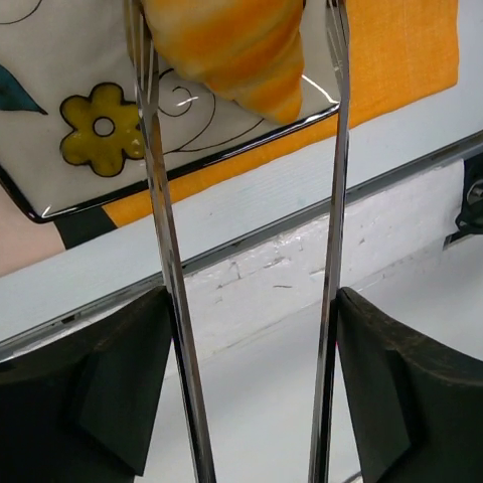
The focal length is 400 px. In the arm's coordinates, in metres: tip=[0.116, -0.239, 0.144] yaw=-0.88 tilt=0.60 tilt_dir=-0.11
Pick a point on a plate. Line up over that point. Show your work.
Plate: at (26, 62)
Spot straight below the gripper: (173, 191)
Error right in the picture: about -0.063 m
Error up in the picture: about 0.076 m
Picture right, in the arm's axes = (cos(yaw), sin(yaw)) = (cos(-0.88), sin(-0.88)) = (0.637, -0.771)
Picture up, in the arm's axes = (-sin(yaw), cos(yaw)) = (0.771, 0.637)
Move = error right * picture right + error up * picture up = -0.063 * (0.637, -0.771) + 0.076 * (0.771, 0.637) = (0.018, 0.097) m
Target = tip + move = (0.116, -0.239) + (0.018, 0.097) = (0.134, -0.142) m
Distance to move = sqrt(0.018^2 + 0.097^2) = 0.099 m
Lined up before the move (within 0.02 m)? 0.099 >= 0.02, so no
